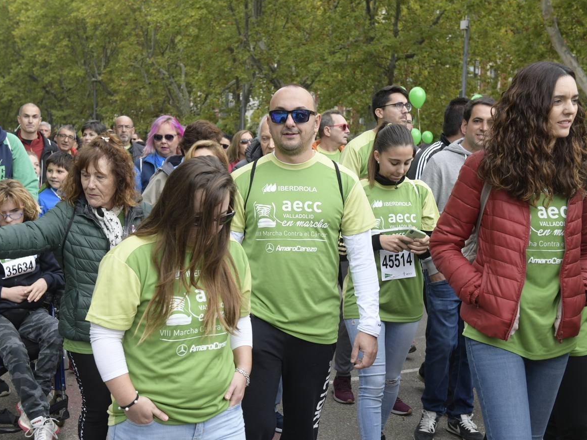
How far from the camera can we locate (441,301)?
200 inches

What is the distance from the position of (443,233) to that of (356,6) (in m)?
21.2

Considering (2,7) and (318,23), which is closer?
(318,23)

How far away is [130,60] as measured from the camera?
34881mm

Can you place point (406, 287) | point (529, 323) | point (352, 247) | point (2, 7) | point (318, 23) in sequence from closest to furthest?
point (529, 323), point (352, 247), point (406, 287), point (318, 23), point (2, 7)

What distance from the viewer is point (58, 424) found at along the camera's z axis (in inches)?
198

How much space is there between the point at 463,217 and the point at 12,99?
42070 mm

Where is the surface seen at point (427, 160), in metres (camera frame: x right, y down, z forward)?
(1.04, -0.46, 5.72)

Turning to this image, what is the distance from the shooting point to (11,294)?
498 centimetres

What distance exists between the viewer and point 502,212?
3.12m

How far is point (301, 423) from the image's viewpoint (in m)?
3.61

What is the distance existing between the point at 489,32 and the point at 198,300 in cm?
2341

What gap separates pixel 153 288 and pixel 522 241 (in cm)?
153

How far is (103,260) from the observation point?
8.83 ft

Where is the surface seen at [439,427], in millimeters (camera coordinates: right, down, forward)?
(1054, 1502, 5352)

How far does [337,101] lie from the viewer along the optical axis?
79.0ft

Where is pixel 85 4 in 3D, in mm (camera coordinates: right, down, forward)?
(-10053, -10443, 35324)

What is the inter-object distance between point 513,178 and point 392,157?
1.45 metres

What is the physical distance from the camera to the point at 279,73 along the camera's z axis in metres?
24.4

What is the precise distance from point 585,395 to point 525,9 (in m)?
17.4

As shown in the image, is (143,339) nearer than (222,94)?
Yes

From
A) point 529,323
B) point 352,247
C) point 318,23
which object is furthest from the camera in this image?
point 318,23
